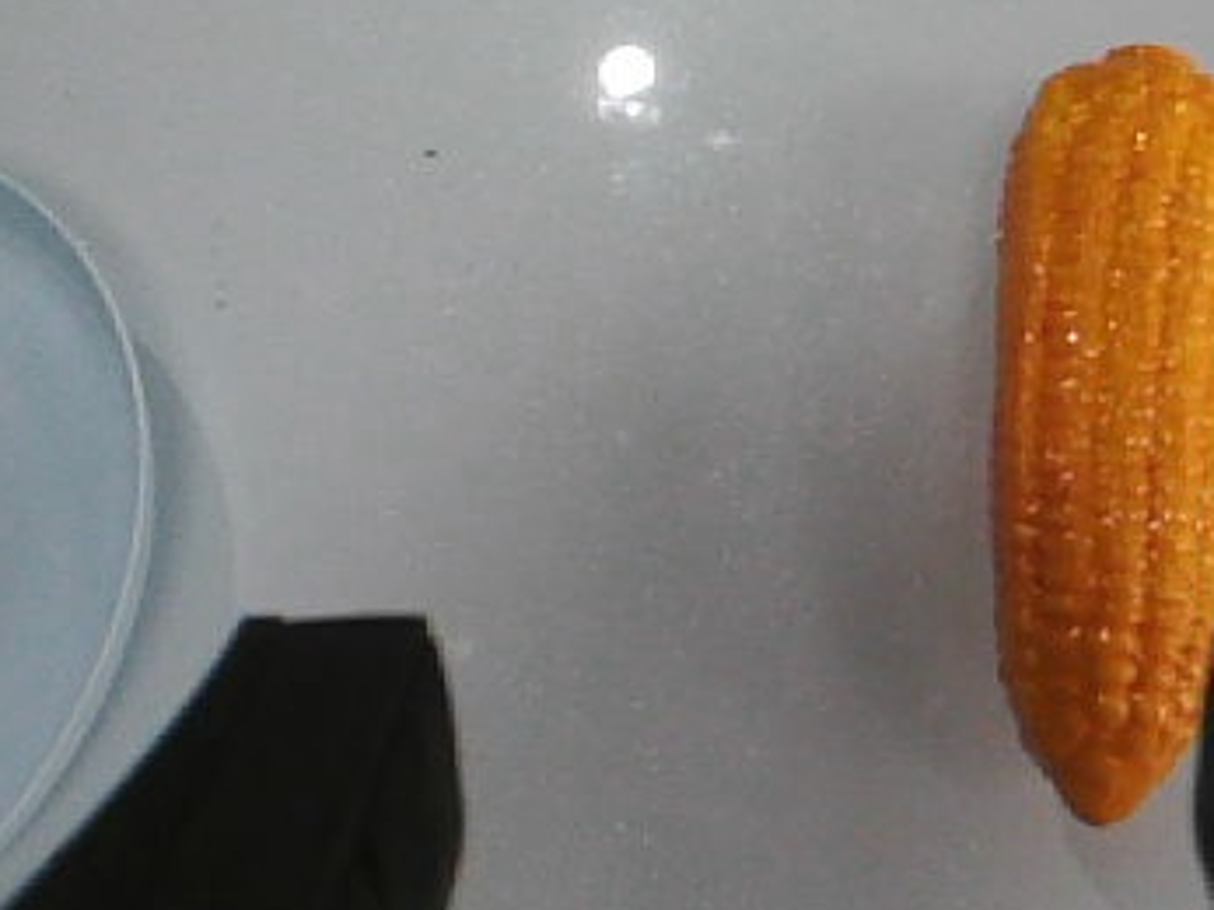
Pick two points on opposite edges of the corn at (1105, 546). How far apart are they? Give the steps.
Physical span ≈ 13.6 cm
Edges: (1086, 820), (1140, 48)
Span in pixels = √((1140 − 1086)² + (820 − 48)²) = 774 px
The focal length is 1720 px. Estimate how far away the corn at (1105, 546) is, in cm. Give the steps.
Distance from the camera = focal length × physical span ÷ span in pixels = 1720 × 13.6 ÷ 774 = 30.2 cm
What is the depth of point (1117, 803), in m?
0.282
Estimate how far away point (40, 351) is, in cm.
36.8
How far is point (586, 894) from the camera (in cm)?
31.3
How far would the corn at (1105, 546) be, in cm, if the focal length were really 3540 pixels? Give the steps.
Distance from the camera = focal length × physical span ÷ span in pixels = 3540 × 13.6 ÷ 774 = 62.2 cm
